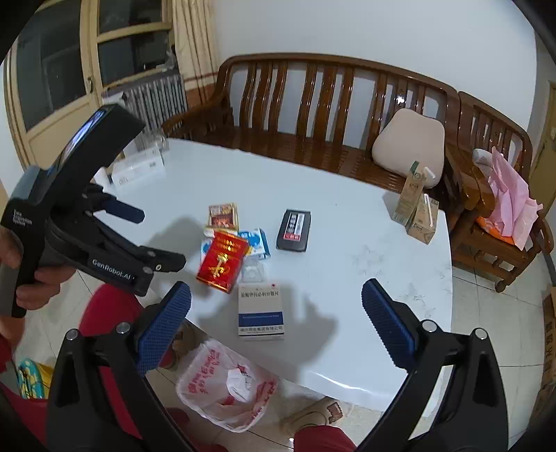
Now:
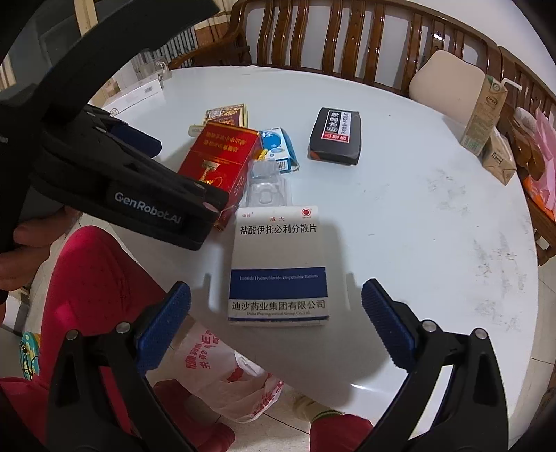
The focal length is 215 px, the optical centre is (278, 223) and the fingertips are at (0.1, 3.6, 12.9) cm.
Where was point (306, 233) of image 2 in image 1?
[273, 296]
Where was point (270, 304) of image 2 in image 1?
[257, 328]
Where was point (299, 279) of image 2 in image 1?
[270, 317]
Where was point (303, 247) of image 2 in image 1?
[271, 303]
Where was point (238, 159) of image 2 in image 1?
[237, 256]
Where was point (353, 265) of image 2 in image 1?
[299, 311]
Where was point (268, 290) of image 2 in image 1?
[255, 322]
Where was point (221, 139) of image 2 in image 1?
[226, 243]
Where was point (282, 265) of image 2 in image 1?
[261, 311]
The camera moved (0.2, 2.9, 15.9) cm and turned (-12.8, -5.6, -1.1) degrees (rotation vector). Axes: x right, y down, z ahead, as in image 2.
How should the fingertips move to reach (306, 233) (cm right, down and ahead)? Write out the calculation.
Same point in image 1: (273, 296)
Lens distortion: small
With the camera's turn undone = (273, 296) rotated by (12.8, 5.6, 1.1) degrees = (293, 246)
Shift in x = 293 - 306 = -13 px
Pixels from centre = 293 - 278 = 15 px
Depth = (focal length * move right - pixels from centre * move ahead) / shift = (215 * 0.2 - 15 * 15.9) / (-13) = (43 - 238.5) / (-13) = -195.5 / (-13) = 15.0 cm
Right of the camera = (x - centre x) * depth / focal length = (306 - 278) * 15.0 / 215 = 2.0 cm
Down from the camera = (y - centre y) * depth / focal length = (233 - 223) * 15.0 / 215 = 0.7 cm
From the fingertips = (right, down, depth) - fingertips = (2.0, 0.7, 15.0) - (0.1, 3.6, 12.9) = (1.9, -2.9, 2.1) cm
Between the fingers? no
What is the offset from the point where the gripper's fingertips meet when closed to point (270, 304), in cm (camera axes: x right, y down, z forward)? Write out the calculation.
Same point in image 1: (257, 328)
Lens distortion: too large to triangulate
Estimated depth ≈ 11.9 cm
Right of the camera ≈ -0.5 cm
Down from the camera ≈ 4.7 cm
From the fingertips = (right, down, depth) - fingertips = (-0.5, 4.7, 11.9) - (0.1, 3.6, 12.9) = (-0.6, 1.1, -1.0) cm
Between the fingers? yes
